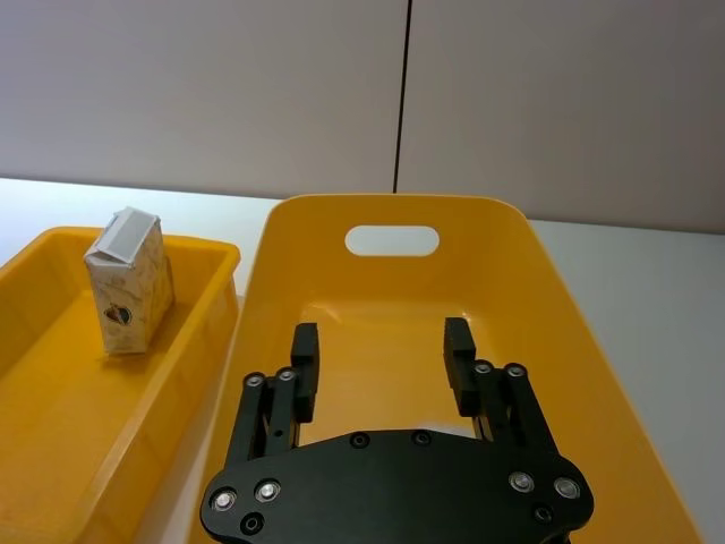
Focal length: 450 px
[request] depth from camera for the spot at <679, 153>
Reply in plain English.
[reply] Looking through the camera, the spot at <679, 153> is about 423 mm away.
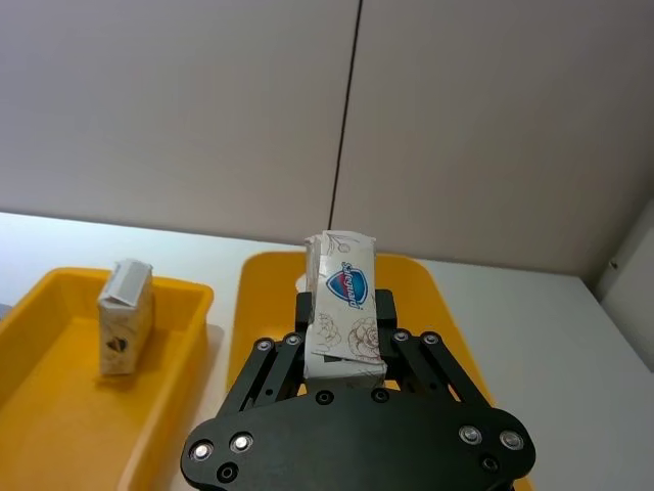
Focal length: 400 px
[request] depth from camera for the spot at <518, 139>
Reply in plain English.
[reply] Looking through the camera, the spot at <518, 139> is about 464 mm away.
